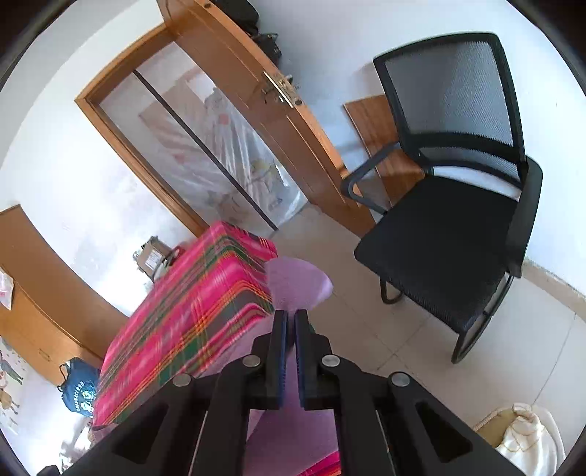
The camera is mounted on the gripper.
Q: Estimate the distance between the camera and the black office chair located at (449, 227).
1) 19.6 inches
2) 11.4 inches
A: 1)
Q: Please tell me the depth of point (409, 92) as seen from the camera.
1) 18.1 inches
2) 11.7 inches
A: 1)
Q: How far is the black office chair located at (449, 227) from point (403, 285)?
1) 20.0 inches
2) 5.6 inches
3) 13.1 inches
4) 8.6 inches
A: 4)
